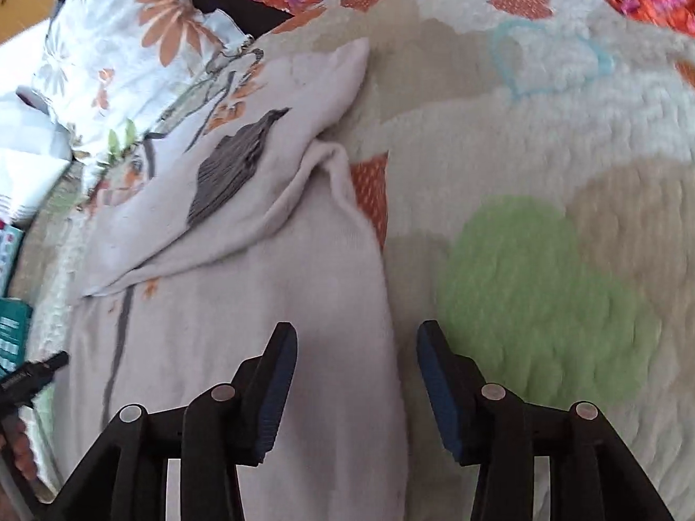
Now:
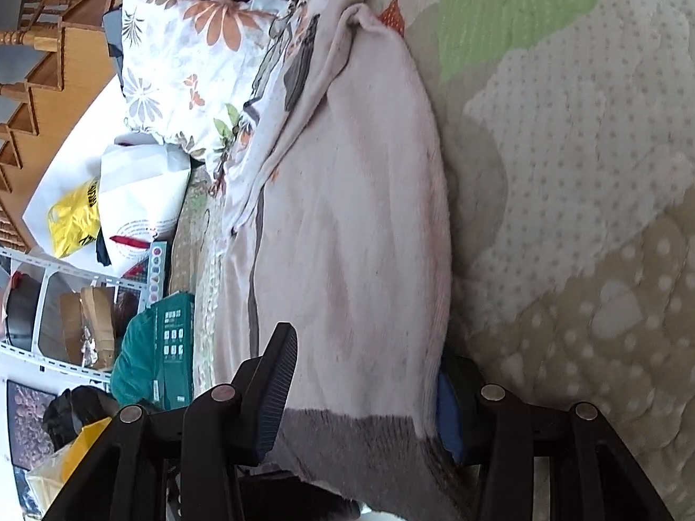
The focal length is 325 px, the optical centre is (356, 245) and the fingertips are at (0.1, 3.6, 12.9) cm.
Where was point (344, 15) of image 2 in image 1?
[313, 151]
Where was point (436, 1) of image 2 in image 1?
[450, 234]
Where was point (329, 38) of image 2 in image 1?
[282, 175]
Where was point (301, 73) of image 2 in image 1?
[225, 193]
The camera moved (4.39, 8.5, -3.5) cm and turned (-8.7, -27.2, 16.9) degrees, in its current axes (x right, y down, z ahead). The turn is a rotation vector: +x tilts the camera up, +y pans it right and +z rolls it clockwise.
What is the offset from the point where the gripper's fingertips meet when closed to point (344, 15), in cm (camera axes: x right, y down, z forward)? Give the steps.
Same point in image 1: (313, 151)
Lens distortion: significant, but it mostly cancels in the depth
Without the rotation = (313, 151) rotated by (8.7, 27.2, -16.9) degrees = (435, 85)
Shift in x = 435 - 344 = 91 px
Pixels from centre = 435 - 356 = 79 px
Depth = (focal length * move right - pixels from centre * move ahead) / shift = (325 * 4.39 - 79 * (-3.5)) / 91 = (1426.75 - (-276.5)) / 91 = 1703.25 / 91 = 18.7 cm
Right of the camera ~ -0.9 cm
Down from the camera ~ -16.3 cm
From the fingertips = (right, down, depth) - fingertips = (-0.9, -16.3, 18.7) - (0.1, 3.6, 12.9) = (-1.0, -19.9, 5.8) cm
Between the fingers? no
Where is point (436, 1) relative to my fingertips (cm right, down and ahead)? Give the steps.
Same point in image 1: (450, 234)
Lens distortion: too large to triangulate
Depth ~ 12.9 cm
Right of the camera ~ 4.1 cm
Down from the camera ~ -12.6 cm
From the fingertips = (right, down, depth) - fingertips = (4.1, -12.6, 12.9) - (0.1, 3.6, 12.9) = (4.0, -16.2, 0.0) cm
Between the fingers? no
